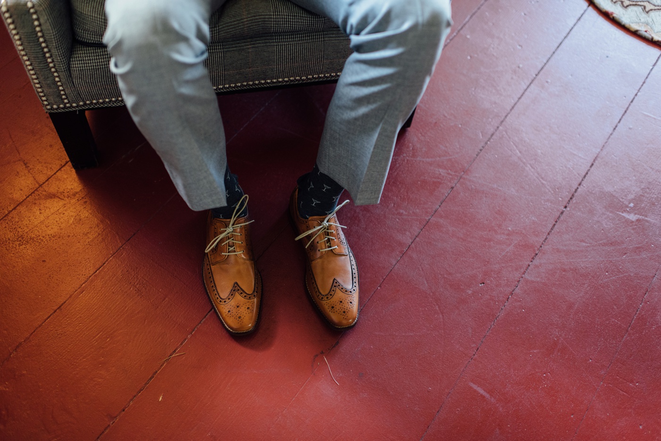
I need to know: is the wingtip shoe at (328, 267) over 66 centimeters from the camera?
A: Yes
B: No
A

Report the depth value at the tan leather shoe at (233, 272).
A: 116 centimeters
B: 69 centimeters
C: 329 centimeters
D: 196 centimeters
A

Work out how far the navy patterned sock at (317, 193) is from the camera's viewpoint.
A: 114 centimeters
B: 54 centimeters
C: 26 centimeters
A

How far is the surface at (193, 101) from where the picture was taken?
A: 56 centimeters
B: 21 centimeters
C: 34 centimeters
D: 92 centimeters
D

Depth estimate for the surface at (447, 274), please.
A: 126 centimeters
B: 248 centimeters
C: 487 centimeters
A

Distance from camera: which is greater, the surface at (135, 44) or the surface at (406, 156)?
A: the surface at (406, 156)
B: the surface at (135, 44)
A

